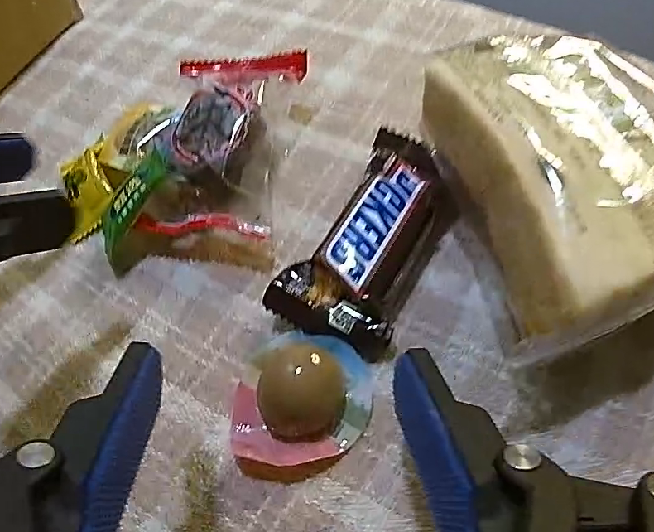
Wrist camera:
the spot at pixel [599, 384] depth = 14 cm
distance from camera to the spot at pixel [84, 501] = 7 cm
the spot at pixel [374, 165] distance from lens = 18 cm
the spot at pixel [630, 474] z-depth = 13 cm
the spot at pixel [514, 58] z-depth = 16 cm
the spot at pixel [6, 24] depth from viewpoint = 24 cm
